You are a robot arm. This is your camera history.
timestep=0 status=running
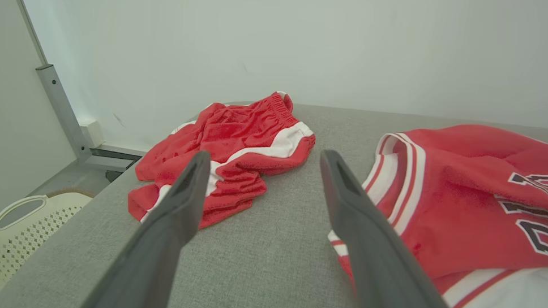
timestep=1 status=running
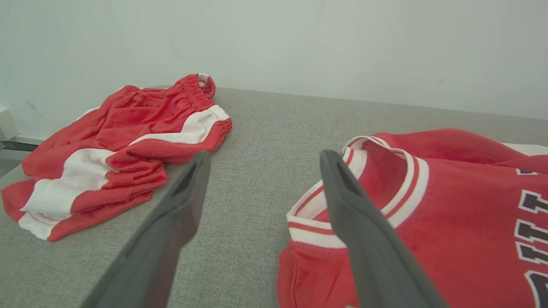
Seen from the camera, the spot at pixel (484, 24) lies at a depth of 0.519 meters.
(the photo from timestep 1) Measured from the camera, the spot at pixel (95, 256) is 0.200 meters away.
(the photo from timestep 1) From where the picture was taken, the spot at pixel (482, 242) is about 0.180 meters away.
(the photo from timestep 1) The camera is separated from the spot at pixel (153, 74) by 0.650 meters.
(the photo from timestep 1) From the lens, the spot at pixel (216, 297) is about 0.183 meters away.
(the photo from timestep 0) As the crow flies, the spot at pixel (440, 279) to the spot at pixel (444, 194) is 0.074 meters.
